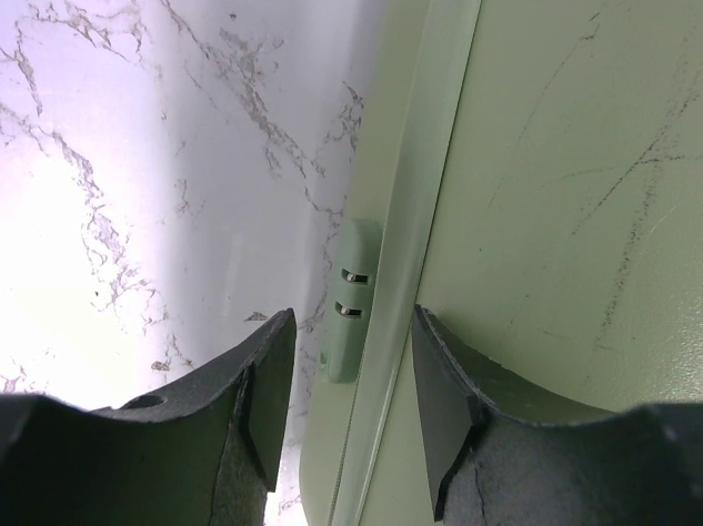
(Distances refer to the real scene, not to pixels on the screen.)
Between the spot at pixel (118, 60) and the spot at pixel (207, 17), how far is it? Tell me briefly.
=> roughly 48 mm
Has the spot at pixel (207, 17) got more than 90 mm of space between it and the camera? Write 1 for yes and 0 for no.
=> 1
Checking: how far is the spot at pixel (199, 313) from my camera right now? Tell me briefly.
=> Close to 260 mm.
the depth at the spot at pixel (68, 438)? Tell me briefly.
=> Estimated at 39 mm.
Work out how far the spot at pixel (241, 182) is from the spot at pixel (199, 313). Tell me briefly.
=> Estimated: 82 mm.
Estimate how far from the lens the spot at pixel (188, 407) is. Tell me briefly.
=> I'd estimate 70 mm.
